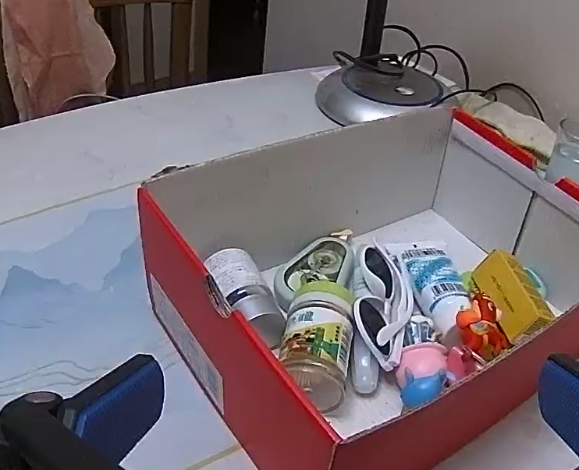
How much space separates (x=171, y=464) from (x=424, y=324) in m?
0.195

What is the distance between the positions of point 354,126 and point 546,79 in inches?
18.40

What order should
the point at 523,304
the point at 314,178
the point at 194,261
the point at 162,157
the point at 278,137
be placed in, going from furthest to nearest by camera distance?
the point at 278,137, the point at 162,157, the point at 314,178, the point at 523,304, the point at 194,261

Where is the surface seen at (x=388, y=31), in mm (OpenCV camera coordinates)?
(171, -364, 990)

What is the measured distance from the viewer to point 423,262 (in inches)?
18.08

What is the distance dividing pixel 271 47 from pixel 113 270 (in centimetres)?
97.4

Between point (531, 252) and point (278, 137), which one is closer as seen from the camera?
point (531, 252)

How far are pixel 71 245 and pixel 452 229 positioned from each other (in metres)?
0.343

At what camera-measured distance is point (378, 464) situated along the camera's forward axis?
0.874 ft

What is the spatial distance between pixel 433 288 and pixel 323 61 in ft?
2.755

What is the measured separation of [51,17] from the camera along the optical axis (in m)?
1.057

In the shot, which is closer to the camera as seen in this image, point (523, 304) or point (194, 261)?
point (194, 261)

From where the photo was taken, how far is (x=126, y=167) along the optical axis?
0.576m

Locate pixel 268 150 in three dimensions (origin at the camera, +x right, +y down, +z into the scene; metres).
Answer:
(-0.015, -0.059, 0.407)

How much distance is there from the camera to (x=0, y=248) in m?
0.467

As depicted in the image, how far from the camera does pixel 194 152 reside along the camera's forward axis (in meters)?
0.609

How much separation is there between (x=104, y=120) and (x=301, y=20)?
671 mm

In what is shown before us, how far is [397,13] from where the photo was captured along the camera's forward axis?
3.131 ft

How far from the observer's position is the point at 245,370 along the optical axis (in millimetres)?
291

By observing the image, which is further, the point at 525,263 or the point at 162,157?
the point at 162,157

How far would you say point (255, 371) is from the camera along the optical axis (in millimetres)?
279

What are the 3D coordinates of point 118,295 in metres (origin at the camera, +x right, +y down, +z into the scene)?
(-0.132, 0.046, 0.439)

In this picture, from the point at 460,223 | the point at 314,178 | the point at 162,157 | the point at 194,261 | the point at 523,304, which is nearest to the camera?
the point at 194,261
